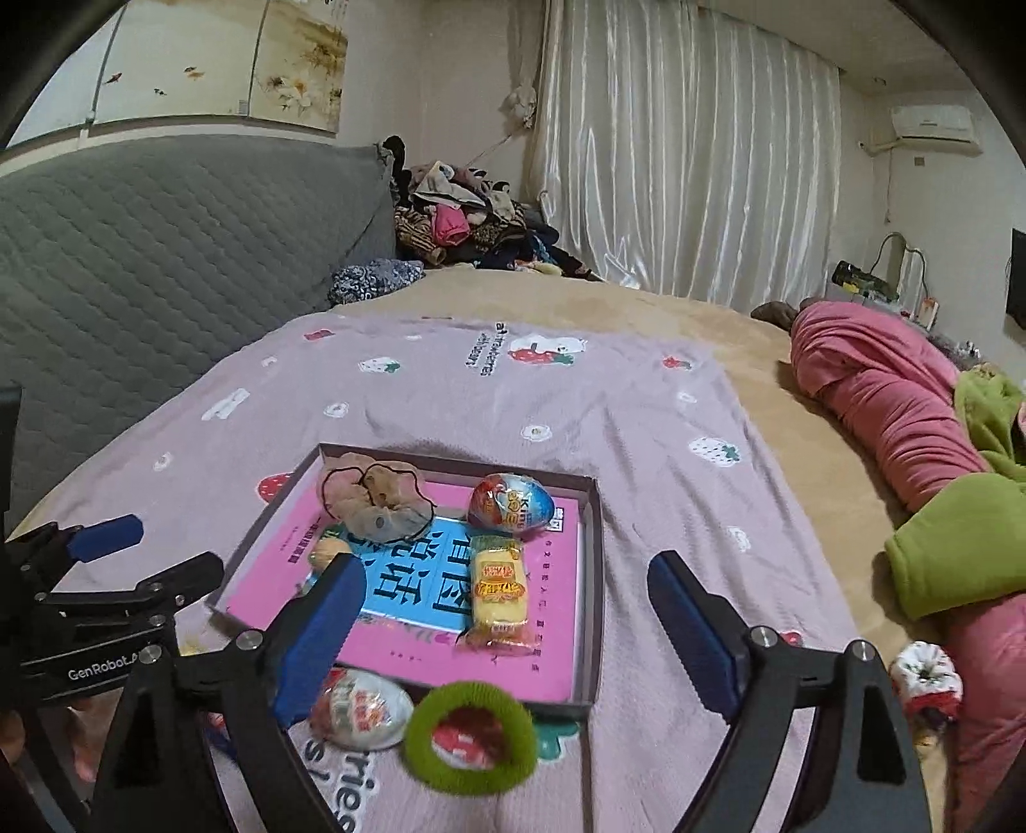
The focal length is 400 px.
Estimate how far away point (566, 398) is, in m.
0.562
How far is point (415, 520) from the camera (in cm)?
34.1
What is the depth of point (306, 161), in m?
0.903
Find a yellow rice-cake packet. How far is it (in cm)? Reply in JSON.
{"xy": [500, 628], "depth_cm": 25.4}
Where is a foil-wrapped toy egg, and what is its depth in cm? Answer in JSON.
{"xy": [514, 504], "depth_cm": 33.4}
